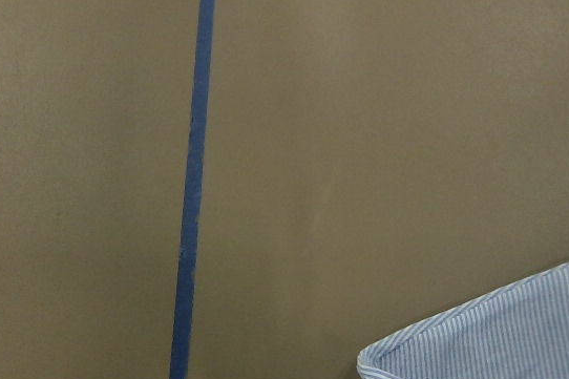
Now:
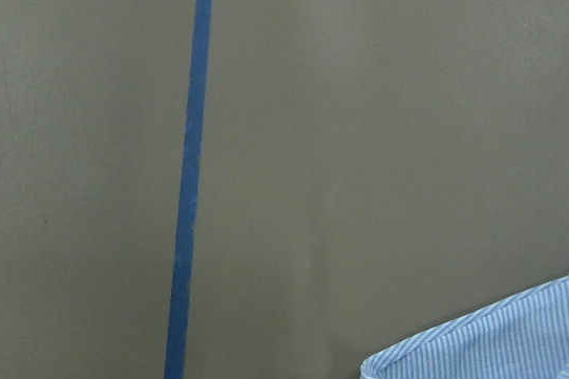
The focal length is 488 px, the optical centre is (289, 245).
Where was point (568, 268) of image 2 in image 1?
[550, 261]
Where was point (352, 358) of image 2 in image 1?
[346, 342]
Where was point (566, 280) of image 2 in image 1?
[547, 274]
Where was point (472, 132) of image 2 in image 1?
[460, 132]
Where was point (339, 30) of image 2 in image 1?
[335, 36]
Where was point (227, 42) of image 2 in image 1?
[229, 46]
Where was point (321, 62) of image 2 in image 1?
[318, 65]
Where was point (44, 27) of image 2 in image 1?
[56, 32]
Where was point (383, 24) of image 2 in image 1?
[377, 30]
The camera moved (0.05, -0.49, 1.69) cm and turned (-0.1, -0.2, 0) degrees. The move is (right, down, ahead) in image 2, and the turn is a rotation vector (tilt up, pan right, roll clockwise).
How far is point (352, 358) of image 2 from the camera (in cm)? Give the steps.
In image 1: (346, 342)
Lens distortion: small
With the camera's turn undone = (346, 342) rotated by (0.1, 0.2, 0) degrees = (348, 341)
Disparity in y = 341 − 358 = -17 px
Pixels from centre = 341 − 245 = 96 px
Depth = (focal length × move down − pixels from centre × move ahead) ÷ disparity = (488 × (-0.49) − 96 × 1.69) ÷ (-17) = (-239.12 − 162.24) ÷ (-17) = -401.36 ÷ (-17) = 23.6 cm
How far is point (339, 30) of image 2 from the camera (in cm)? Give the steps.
In image 1: (335, 36)
Lens distortion: small
With the camera's turn undone = (335, 36) rotated by (0.1, 0.2, 0) degrees = (337, 35)
Disparity in y = 35 − 30 = 5 px, too small to triangulate
Depth by eye ≈ 28.2 cm
